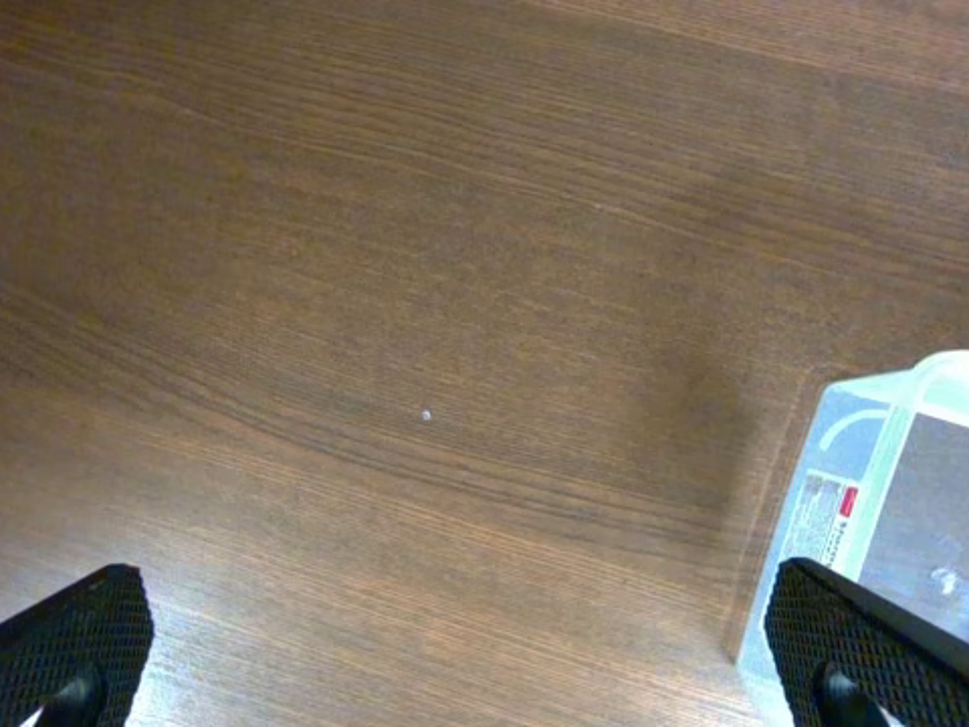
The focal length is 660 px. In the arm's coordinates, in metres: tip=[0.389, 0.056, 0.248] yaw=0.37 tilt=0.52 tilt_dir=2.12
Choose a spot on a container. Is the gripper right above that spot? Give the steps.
Container: at (943, 503)
Going straight down, the gripper lands at: (511, 455)
Gap right in the image ≈ 0.220 m
Gap up in the image ≈ -0.022 m
Image right, in the arm's axes = (cos(yaw), sin(yaw)) = (cos(0.37), sin(0.37)) = (0.932, 0.362)
Image up, in the arm's axes = (-sin(yaw), cos(yaw)) = (-0.362, 0.932)
Move = gap right × image right + gap up × image up = 0.220 × (0.932, 0.362) + (-0.022) × (-0.362, 0.932) = (0.213, 0.059) m
New position = tip + move = (0.389, 0.056) + (0.213, 0.059) = (0.602, 0.115) m
Length of the move = √(0.213² + 0.059²) = 0.221 m
Lined up (within 0.02 m)? 0.221 ≥ 0.02, so no
